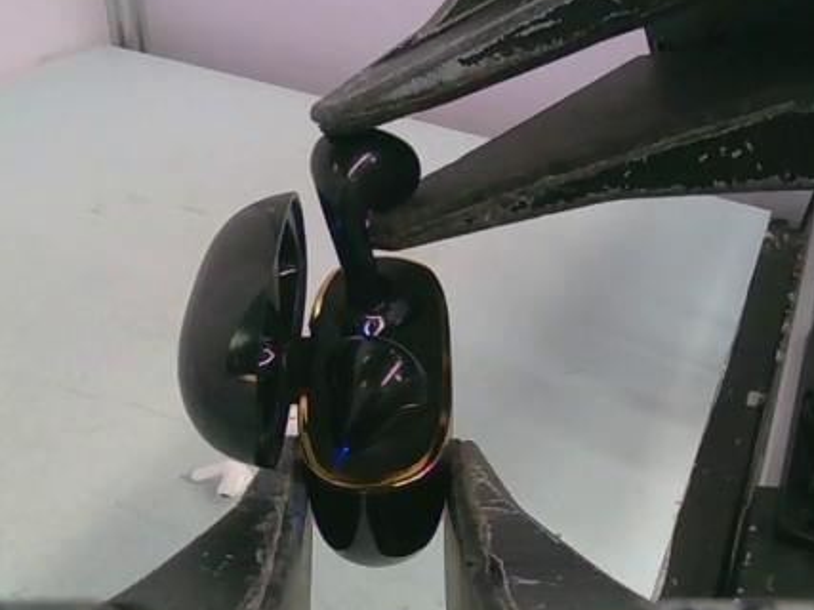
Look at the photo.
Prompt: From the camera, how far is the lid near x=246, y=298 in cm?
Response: 11.5 centimeters.

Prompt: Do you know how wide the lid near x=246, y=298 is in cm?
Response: 1.7 centimeters.

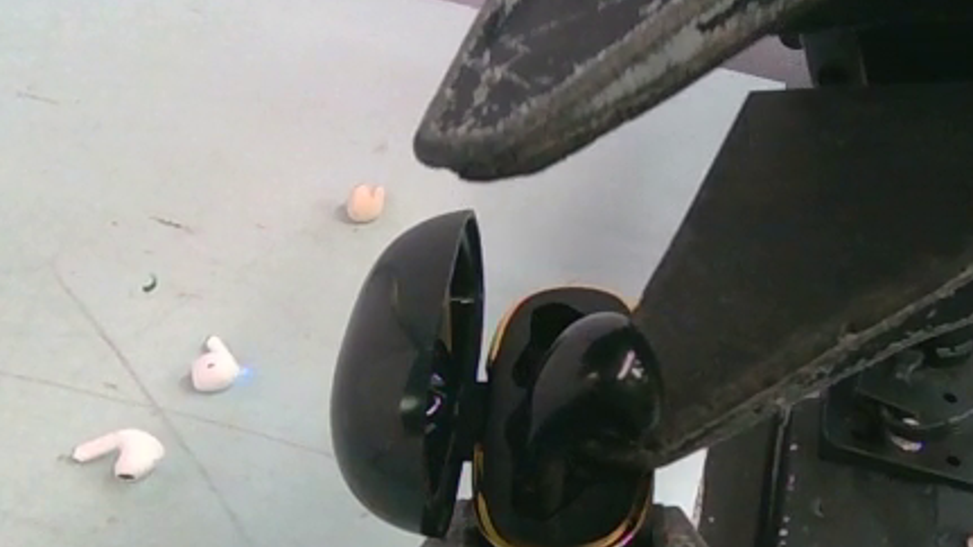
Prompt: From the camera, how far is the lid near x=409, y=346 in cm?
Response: 11.3 centimeters.

